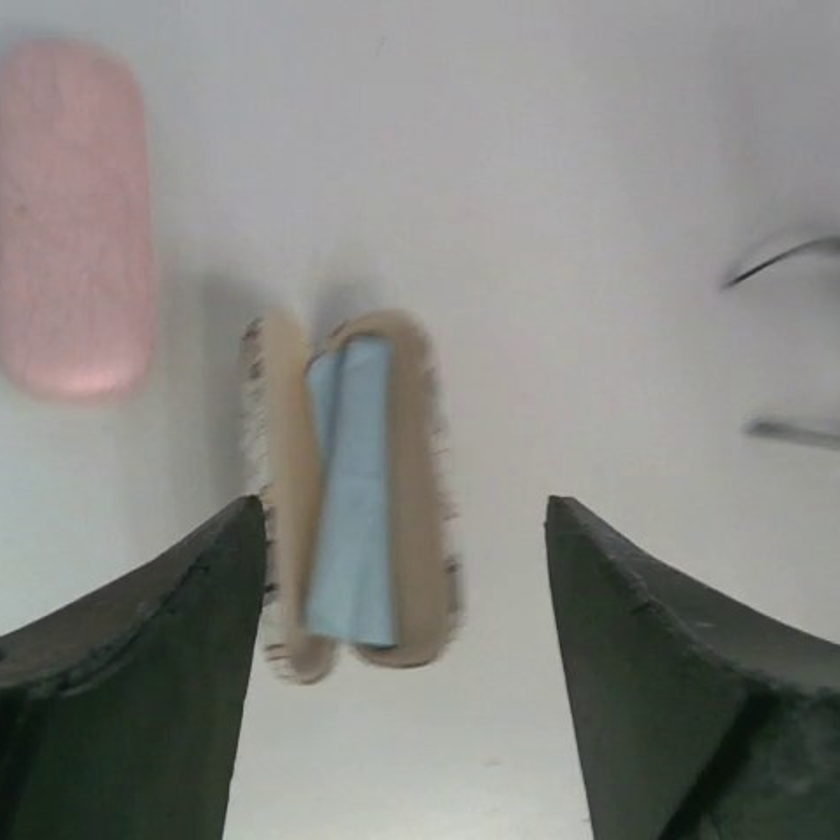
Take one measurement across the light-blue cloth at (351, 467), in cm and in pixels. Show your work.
True span ≈ 13.8 cm
Edge pixels: (351, 340), (351, 641)
Span in pixels = 641 - 340 = 301 px
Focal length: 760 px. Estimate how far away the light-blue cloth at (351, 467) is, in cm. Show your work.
Distance from the camera = focal length * true span / span in pixels = 760 * 13.8 / 301 = 34.8 cm
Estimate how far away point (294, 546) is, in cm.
32.1
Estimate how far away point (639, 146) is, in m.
0.491
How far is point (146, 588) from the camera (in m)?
0.097
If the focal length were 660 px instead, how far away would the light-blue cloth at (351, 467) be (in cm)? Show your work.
Distance from the camera = focal length * true span / span in pixels = 660 * 13.8 / 301 = 30.3 cm
